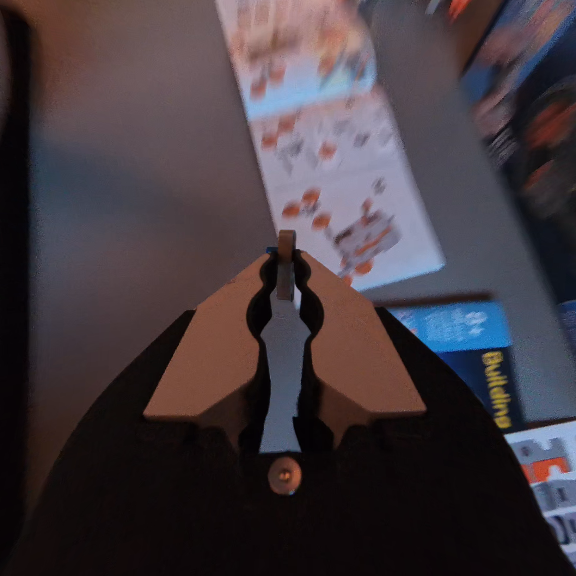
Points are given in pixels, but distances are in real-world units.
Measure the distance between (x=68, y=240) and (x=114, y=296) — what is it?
0.231ft

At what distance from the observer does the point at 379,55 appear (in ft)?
0.894

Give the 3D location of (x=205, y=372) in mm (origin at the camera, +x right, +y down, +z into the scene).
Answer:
(-21, 22, 75)

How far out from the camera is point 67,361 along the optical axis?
231mm

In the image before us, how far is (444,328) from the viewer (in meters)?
0.217

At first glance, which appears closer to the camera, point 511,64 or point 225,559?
point 225,559

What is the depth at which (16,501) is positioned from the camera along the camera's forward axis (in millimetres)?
207

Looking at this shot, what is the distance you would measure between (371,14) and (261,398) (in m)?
0.384

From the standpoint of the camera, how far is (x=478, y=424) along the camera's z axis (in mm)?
63

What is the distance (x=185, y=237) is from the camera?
24.8 cm

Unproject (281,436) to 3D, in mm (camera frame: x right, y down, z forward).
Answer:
(-5, 109, 213)

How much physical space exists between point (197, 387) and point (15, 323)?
254mm

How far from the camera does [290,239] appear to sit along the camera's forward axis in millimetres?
152

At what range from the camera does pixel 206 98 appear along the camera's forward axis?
274 millimetres

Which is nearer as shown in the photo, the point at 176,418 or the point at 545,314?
the point at 176,418

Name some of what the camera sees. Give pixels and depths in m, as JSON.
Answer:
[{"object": "blue booklet", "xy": [460, 328], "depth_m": 0.216}, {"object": "dark blue printed cardboard box", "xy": [555, 123], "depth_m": 0.185}]

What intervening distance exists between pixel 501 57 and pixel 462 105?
1.79 inches

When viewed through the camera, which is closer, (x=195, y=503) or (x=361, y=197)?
(x=195, y=503)
